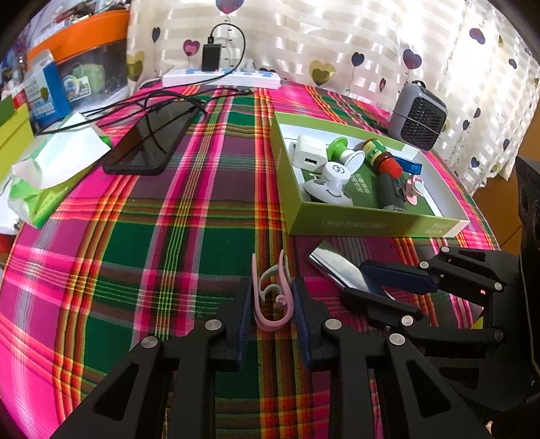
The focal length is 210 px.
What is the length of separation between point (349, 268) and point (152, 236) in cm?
14.1

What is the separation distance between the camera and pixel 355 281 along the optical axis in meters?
0.13

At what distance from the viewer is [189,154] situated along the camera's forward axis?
200 mm

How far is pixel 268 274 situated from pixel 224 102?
29.1 cm

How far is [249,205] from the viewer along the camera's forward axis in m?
0.17

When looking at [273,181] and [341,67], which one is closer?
[273,181]

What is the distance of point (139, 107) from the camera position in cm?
26.1

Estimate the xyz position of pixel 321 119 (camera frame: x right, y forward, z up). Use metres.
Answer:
(0.062, 0.228, 0.119)

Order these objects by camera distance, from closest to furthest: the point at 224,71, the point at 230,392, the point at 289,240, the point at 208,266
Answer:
the point at 230,392 → the point at 208,266 → the point at 289,240 → the point at 224,71

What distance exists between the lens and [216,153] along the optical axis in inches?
8.10

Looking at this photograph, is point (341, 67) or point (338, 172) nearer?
point (338, 172)

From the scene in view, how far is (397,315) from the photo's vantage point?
9.4 centimetres

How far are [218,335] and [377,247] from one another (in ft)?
0.49

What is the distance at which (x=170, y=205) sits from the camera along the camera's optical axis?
0.15 m

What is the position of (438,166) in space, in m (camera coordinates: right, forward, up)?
(0.372, 0.349, 0.123)

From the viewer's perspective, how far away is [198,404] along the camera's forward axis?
3.8cm

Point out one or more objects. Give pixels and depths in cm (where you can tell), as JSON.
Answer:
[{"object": "power strip", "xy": [225, 81], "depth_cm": 36.3}, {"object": "black phone", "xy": [150, 140], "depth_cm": 19.4}, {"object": "grey mini heater", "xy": [419, 116], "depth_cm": 28.1}, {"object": "green box", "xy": [370, 224], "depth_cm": 15.4}, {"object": "orange-lidded bin", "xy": [81, 65]}, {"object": "pink clip", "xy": [273, 298], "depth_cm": 12.4}]

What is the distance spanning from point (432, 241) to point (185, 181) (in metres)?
0.27
